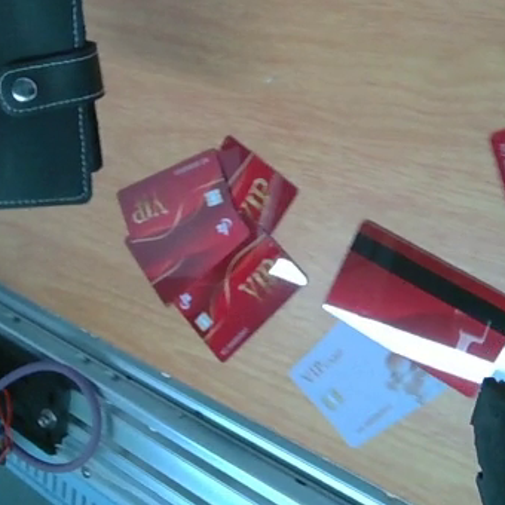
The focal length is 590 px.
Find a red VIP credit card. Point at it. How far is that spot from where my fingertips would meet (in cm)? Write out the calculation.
Where the fingertips would meet: pixel (226, 413), depth ≈ 9.5 cm
Red VIP credit card: pixel (262, 195), depth ≈ 32.4 cm
Forward = object depth − fingertip depth = 32.4 − 9.5 = 22.9 cm
Right of the fingertips ≈ 2.1 cm
Down from the fingertips ≈ -4.0 cm
Distance = √(forward² + right² + down²) = √(22.9² + 2.1² + (-4.0)²) = 23.3 cm
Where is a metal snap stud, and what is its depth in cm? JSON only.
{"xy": [24, 88], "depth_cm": 24.3}
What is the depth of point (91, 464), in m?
0.44
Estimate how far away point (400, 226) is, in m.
0.28
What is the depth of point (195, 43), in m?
0.33
